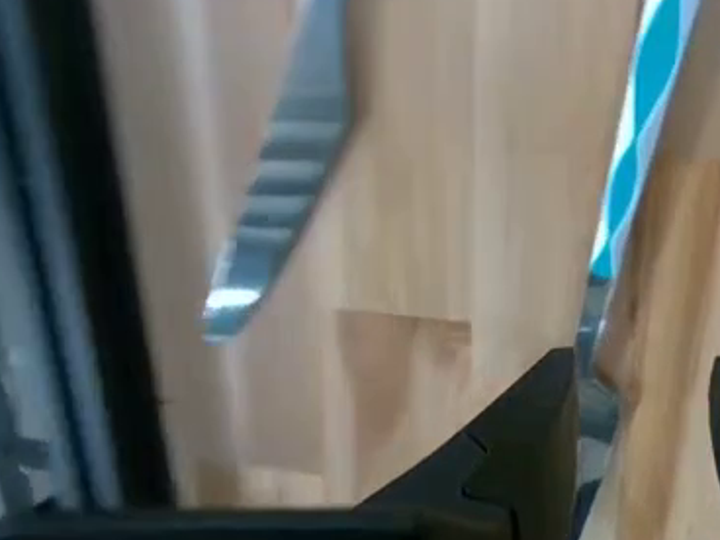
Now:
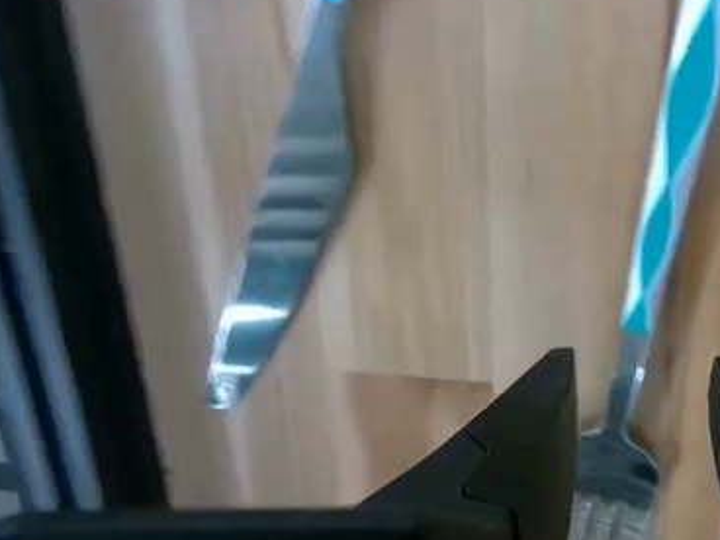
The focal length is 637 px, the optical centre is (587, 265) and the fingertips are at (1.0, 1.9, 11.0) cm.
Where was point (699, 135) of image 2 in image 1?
[663, 99]
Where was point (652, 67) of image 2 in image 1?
[624, 35]
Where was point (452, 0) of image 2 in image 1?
out of view
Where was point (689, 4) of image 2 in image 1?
out of view
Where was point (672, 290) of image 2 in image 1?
[636, 239]
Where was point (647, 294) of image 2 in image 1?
[613, 241]
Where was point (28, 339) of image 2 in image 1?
[44, 269]
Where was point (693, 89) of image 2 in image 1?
[658, 55]
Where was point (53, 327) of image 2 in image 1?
[69, 257]
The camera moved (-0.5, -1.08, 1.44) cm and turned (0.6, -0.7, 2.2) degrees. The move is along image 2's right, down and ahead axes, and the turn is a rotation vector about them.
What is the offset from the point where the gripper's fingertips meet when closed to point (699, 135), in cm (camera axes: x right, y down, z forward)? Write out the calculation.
In image 1: (663, 99)
Lens distortion: small
Without the rotation = (663, 99) rotated by (-0.6, 0.7, -2.2) degrees = (664, 103)
Parallax in x = 664 - 699 = -35 px
Pixels from centre = 664 - 587 = 77 px
Depth = (focal length · move right - pixels from centre · move ahead) / parallax = (637 · (-0.5) - 77 · 1.44) / (-35) = (-318.5 - 110.88) / (-35) = -429.38 / (-35) = 12.3 cm
Right of the camera = (x - centre x) · depth / focal length = (699 - 587) · 12.3 / 637 = 2.2 cm
Down from the camera = (y - centre y) · depth / focal length = (135 - 265) · 12.3 / 637 = -2.5 cm
From the fingertips = (right, down, depth) - fingertips = (2.2, -2.5, 12.3) - (1.0, 1.9, 11.0) = (1.2, -4.4, 1.3) cm
Between the fingers? no
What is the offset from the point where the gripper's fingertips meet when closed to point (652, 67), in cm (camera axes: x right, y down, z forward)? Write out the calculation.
In image 1: (624, 35)
Lens distortion: small
Without the rotation = (624, 35) rotated by (-0.6, 0.7, -2.2) degrees = (623, 41)
Parallax in x = 623 - 652 = -29 px
Pixels from centre = 623 - 587 = 36 px
Depth = (focal length · move right - pixels from centre · move ahead) / parallax = (637 · (-0.5) - 36 · 1.44) / (-29) = (-318.5 - 51.84) / (-29) = -370.34 / (-29) = 12.8 cm
Right of the camera = (x - centre x) · depth / focal length = (652 - 587) · 12.8 / 637 = 1.3 cm
Down from the camera = (y - centre y) · depth / focal length = (67 - 265) · 12.8 / 637 = -4.0 cm
From the fingertips = (right, down, depth) - fingertips = (1.3, -4.0, 12.8) - (1.0, 1.9, 11.0) = (0.3, -5.9, 1.8) cm
Between the fingers? no
